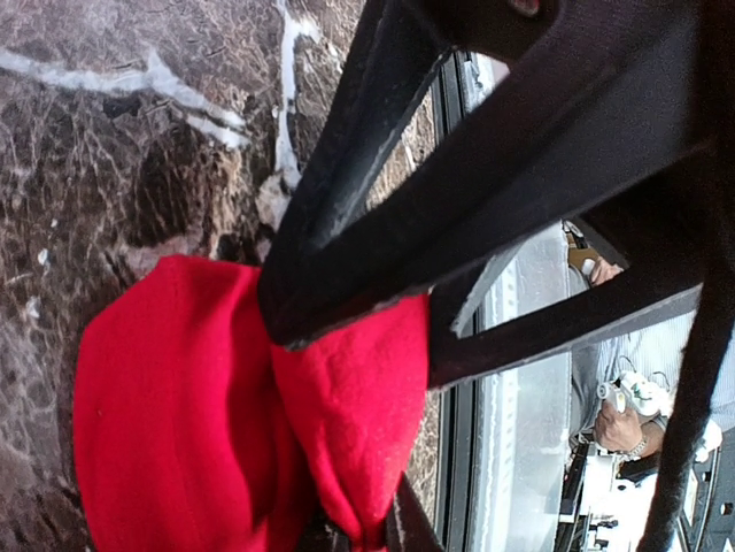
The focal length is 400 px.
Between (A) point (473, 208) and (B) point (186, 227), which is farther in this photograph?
(B) point (186, 227)

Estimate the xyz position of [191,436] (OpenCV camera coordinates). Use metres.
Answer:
(-0.030, 0.028, 0.062)

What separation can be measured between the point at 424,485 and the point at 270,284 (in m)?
0.122

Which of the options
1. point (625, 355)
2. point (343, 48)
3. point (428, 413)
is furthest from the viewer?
point (625, 355)

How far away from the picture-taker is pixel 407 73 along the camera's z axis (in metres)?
0.063

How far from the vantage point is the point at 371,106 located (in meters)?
0.063

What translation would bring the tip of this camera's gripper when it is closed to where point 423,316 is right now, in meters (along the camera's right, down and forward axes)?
(0.013, -0.043, 0.001)

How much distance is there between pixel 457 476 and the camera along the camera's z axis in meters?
0.175

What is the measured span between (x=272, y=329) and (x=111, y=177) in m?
0.042

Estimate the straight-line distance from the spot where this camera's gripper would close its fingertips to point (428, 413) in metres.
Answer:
0.070

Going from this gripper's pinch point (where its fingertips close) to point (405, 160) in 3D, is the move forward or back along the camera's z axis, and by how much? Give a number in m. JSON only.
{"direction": "forward", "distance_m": 0.065}

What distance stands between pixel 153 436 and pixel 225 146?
0.063 meters

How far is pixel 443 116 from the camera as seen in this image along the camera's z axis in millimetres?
198

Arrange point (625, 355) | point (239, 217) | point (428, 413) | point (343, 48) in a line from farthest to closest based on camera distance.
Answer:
1. point (625, 355)
2. point (428, 413)
3. point (343, 48)
4. point (239, 217)

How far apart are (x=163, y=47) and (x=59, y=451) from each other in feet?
0.273

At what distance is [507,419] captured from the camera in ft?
0.775

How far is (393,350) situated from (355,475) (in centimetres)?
2.6

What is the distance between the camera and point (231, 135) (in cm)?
8.6

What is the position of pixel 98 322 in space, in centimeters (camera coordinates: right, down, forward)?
(-4.4, 0.8, 5.7)

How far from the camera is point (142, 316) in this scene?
0.200 feet

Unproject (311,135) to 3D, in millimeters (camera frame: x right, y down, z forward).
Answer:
(-14, -42, 110)

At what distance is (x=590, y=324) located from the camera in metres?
0.073

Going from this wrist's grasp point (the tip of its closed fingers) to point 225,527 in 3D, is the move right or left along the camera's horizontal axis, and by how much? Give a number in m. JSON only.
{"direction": "left", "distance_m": 0.027}

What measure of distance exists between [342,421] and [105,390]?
42 mm

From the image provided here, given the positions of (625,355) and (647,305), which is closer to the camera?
(647,305)

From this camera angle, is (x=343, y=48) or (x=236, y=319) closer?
(x=236, y=319)

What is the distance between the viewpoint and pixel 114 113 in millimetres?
62
